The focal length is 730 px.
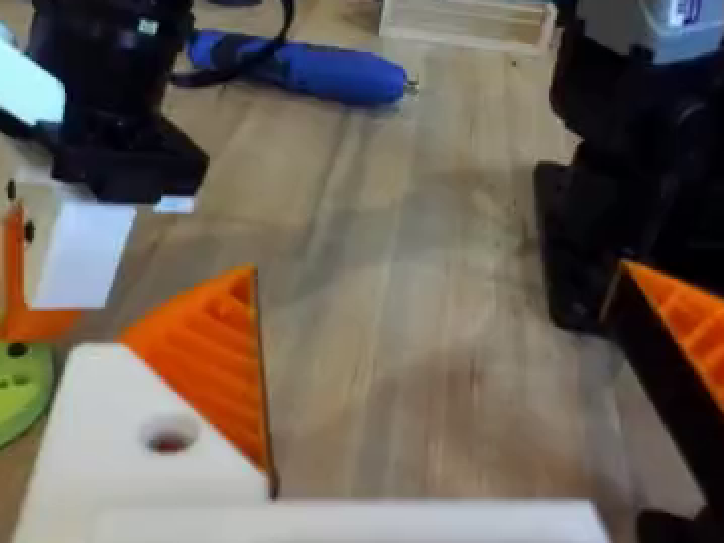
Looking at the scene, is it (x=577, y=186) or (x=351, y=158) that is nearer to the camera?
(x=577, y=186)

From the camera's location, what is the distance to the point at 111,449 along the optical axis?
0.399 feet

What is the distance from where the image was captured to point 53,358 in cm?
34.7

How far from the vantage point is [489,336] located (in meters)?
0.437

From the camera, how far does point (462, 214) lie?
1.781ft

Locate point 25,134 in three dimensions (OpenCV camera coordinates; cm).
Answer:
(-12.4, -5.0, 25.6)

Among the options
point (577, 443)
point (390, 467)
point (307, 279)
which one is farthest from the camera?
point (307, 279)

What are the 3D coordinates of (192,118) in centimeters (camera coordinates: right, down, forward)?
(-14.3, -13.0, 60.4)

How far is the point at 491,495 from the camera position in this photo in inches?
13.69

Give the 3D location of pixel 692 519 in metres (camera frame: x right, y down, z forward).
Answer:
(0.143, 0.108, 0.346)

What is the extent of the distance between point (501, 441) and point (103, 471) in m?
0.284

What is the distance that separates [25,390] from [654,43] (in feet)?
1.143

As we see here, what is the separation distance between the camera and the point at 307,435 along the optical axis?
356mm

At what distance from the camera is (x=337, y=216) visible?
20.30 inches

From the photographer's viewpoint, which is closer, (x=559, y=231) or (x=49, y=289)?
(x=49, y=289)

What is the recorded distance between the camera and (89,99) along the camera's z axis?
0.256 meters

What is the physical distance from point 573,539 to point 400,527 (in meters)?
0.024

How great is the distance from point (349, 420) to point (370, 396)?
0.067ft

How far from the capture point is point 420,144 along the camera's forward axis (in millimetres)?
624

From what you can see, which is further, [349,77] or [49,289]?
[349,77]

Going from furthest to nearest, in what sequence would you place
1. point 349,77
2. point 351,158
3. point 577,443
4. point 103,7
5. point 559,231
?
point 349,77, point 351,158, point 559,231, point 577,443, point 103,7

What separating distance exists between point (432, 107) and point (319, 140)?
0.450ft

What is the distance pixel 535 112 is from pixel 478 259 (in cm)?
27.0
